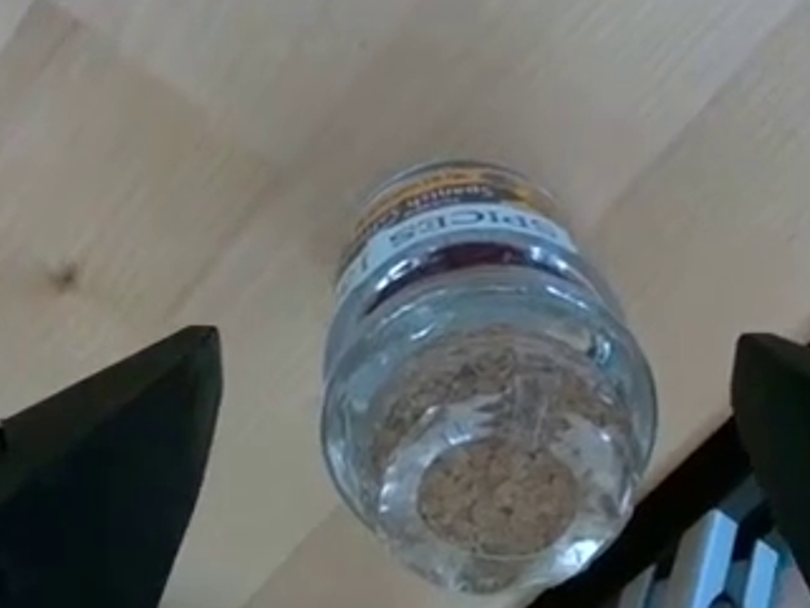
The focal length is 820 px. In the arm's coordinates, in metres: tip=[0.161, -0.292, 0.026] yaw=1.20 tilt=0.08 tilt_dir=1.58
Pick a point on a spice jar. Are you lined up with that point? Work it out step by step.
Spice jar: pixel (488, 387)
Going straight down, the gripper lands at: (474, 364)
Offset right in the picture ~ -0.003 m
Offset up in the picture ~ 0.011 m (as if seen from straight overhead; perspective puts the point's pixel below the landing spot)
Picture right, in the arm's axes = (cos(yaw), sin(yaw)) = (cos(1.20), sin(1.20)) = (0.362, 0.932)
Picture up, in the arm's axes = (-sin(yaw), cos(yaw)) = (-0.932, 0.362)
Move = offset right * picture right + offset up * picture up = -0.003 * (0.362, 0.932) + 0.011 * (-0.932, 0.362) = (-0.011, 0.001) m
New position = tip + move = (0.161, -0.292) + (-0.011, 0.001) = (0.150, -0.291) m
Distance to move = sqrt((-0.011)**2 + 0.001**2) = 0.011 m
Lined up (within 0.02 m)? 0.011 < 0.02, so yes
